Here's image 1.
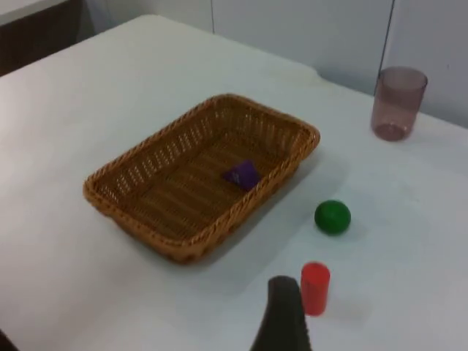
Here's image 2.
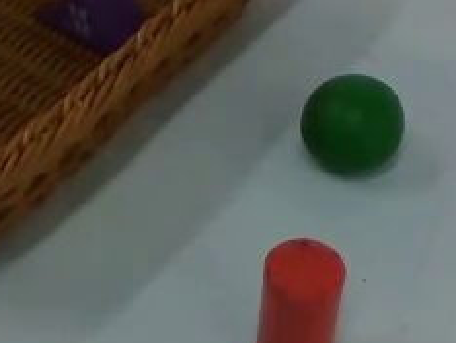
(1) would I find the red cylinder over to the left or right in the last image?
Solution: right
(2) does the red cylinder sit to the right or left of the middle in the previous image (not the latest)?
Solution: right
